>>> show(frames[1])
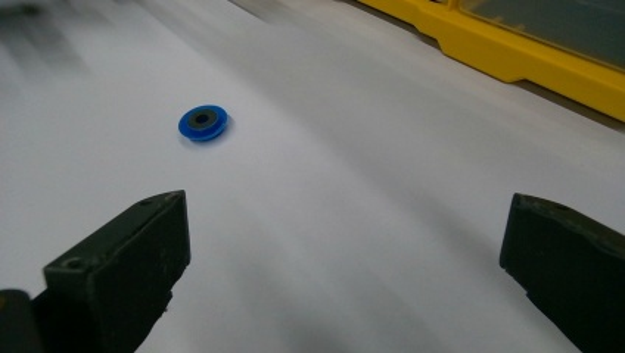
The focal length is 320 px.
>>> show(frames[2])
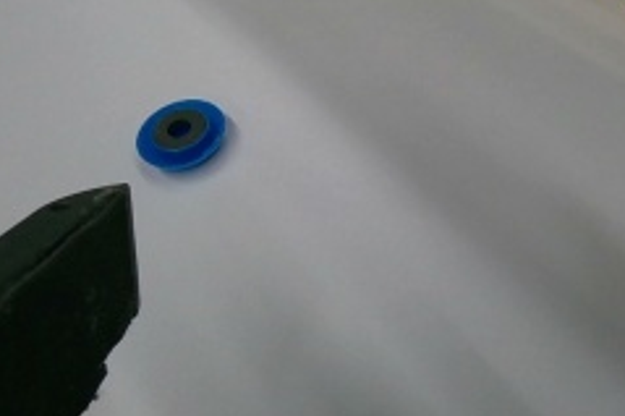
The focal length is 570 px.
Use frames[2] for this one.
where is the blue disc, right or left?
left

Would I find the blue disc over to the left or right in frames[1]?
left

